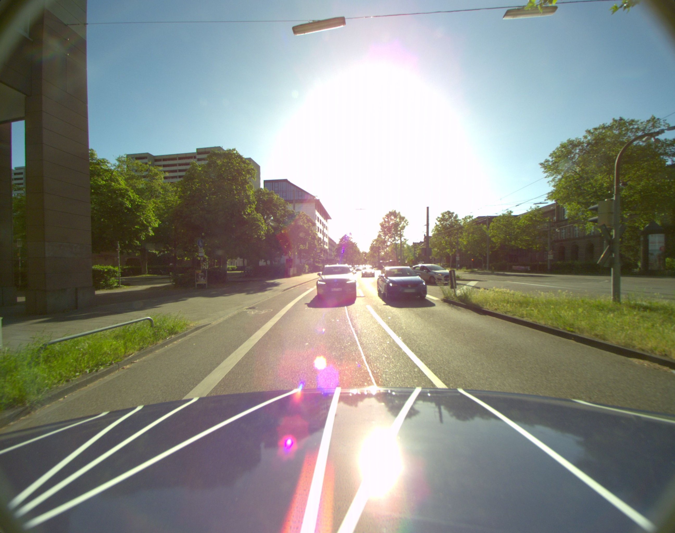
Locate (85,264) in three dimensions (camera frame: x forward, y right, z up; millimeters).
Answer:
(8349, -8929, 174)

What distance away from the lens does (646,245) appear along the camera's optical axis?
2292 centimetres

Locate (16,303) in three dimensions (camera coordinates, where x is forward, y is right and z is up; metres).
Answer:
(9.21, -12.54, -1.32)

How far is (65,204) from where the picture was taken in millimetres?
7838

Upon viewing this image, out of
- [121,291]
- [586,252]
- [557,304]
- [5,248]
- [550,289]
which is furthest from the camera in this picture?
[586,252]

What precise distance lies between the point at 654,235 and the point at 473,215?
1596 inches

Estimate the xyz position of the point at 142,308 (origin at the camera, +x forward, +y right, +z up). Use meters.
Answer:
(9.30, -7.69, -1.53)

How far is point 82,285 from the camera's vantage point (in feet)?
27.2

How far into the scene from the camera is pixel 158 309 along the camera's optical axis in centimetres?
919

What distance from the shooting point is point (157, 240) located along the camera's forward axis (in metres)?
26.2

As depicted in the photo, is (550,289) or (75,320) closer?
(75,320)

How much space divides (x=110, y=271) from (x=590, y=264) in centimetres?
4880

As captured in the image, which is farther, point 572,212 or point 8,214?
point 572,212

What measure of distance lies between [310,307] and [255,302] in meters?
3.43

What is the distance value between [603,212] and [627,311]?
288 cm

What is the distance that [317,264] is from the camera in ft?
198

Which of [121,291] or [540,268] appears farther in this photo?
[540,268]

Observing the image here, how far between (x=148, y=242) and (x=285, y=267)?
49.1 ft

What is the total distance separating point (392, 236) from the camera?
47.2 metres

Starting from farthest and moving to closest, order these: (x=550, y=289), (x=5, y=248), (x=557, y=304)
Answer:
(x=550, y=289), (x=5, y=248), (x=557, y=304)

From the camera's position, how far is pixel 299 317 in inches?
316

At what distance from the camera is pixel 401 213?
4410 centimetres

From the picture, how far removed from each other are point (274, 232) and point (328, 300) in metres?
16.8
